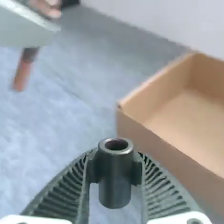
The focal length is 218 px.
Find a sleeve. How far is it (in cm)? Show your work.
Location: (114, 182)
Endpoints: (112, 208), (114, 138)
Size in pixels = √((114 − 112)² + (208 − 138)²) = 70 px
Actual size ≈ 3.5 cm
Depth = focal length × actual size / size in pixels = 218 × 3.5 / 70 = 10.9 cm
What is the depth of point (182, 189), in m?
0.090
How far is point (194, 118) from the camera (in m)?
0.328
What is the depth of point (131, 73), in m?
0.438
